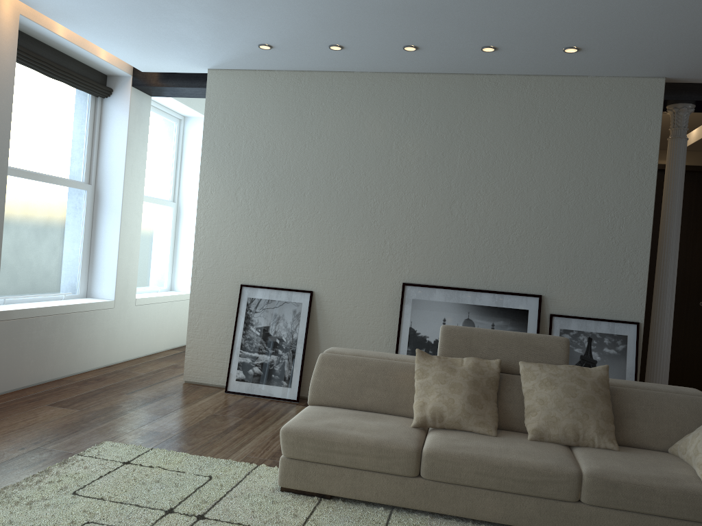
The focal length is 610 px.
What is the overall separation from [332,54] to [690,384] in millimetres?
6086

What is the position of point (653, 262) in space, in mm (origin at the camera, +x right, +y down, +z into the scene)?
(3858, -4, 7749)

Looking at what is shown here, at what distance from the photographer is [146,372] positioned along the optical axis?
6079 mm

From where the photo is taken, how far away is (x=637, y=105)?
499 centimetres

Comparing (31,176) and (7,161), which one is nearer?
(7,161)

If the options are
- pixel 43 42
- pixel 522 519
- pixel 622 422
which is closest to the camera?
pixel 522 519

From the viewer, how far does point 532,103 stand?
5165 mm

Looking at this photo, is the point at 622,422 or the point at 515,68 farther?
the point at 515,68

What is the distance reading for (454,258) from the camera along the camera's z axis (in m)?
5.29

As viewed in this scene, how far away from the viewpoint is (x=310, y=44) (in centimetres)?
486

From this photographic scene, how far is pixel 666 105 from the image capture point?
17.6ft

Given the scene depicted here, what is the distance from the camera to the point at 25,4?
477cm

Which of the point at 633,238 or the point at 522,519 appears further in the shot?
the point at 633,238

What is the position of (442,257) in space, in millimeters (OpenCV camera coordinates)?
(800, -51, 5315)

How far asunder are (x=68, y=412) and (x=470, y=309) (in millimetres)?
3281

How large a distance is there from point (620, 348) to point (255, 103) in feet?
12.6

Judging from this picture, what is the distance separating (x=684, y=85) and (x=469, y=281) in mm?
2467

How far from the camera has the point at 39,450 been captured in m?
3.69

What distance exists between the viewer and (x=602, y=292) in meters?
5.04

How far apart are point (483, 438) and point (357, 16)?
9.52 feet

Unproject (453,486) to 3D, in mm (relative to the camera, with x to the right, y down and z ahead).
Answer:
(525, 1146, 3112)

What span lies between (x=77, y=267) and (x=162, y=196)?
1.86 metres

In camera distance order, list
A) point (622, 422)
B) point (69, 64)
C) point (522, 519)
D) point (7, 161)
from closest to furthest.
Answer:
point (522, 519)
point (622, 422)
point (7, 161)
point (69, 64)
